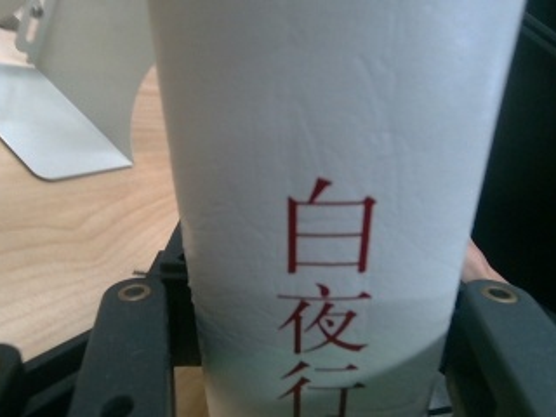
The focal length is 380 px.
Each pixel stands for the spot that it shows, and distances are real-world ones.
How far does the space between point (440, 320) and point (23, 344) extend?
17.4cm

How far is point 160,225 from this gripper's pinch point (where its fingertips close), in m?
0.19

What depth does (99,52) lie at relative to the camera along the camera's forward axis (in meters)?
0.29

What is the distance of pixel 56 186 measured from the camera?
23.8 cm

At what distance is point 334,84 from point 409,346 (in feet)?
0.16

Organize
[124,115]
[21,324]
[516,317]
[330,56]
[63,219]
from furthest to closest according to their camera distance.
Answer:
[124,115], [63,219], [21,324], [516,317], [330,56]

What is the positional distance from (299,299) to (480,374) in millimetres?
35

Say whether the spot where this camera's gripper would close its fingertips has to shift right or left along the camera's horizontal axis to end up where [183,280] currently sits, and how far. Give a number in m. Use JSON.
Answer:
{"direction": "left", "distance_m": 0.022}

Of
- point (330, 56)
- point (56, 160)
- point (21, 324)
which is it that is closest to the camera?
point (330, 56)

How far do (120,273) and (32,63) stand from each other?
22.7 cm

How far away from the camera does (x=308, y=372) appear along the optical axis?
0.07 metres

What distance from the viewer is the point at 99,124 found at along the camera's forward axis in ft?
1.00

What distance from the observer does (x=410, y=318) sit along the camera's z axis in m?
0.07

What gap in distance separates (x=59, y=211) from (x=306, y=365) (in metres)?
0.21

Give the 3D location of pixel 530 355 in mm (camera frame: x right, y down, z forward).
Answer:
(37, 22, 58)

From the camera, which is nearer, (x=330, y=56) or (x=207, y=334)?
(x=330, y=56)

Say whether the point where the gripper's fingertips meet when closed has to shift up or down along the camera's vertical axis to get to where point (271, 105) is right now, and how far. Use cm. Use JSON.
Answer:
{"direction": "up", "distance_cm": 2.1}

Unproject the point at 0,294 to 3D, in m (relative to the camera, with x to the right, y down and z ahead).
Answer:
(-0.131, 0.041, 0.168)

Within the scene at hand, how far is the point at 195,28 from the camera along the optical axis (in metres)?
0.05

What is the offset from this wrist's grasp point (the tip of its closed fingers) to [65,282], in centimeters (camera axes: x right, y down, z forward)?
(-11.6, 3.2, 8.0)

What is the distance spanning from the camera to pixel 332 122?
4.8 centimetres

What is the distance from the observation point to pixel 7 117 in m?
0.25

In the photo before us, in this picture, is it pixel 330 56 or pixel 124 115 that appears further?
pixel 124 115

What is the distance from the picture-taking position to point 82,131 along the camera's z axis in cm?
29.6

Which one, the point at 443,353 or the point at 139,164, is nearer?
the point at 443,353

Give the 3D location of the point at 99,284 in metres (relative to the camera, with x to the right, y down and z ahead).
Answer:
(-0.101, 0.043, 0.207)

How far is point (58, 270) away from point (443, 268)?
0.20m
